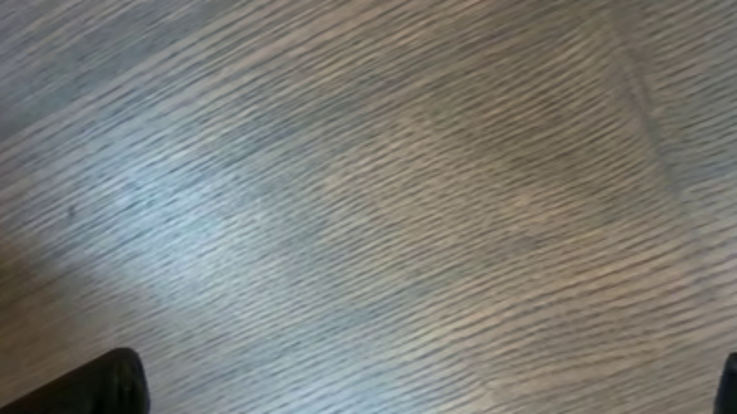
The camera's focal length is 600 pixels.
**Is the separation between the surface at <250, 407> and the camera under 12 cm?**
No

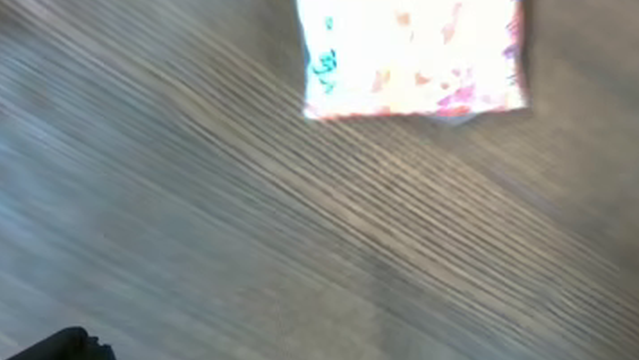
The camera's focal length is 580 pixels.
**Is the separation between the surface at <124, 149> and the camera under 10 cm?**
No

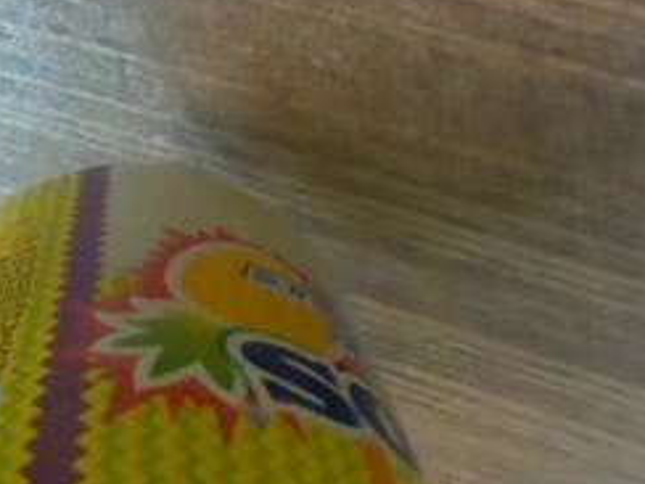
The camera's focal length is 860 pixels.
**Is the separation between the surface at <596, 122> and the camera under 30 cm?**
Yes

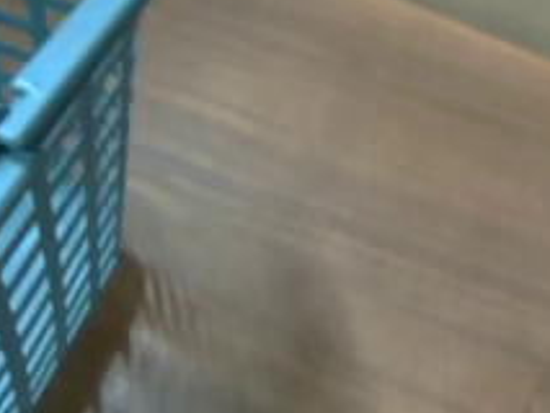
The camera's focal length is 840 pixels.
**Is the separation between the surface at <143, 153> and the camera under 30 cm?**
No

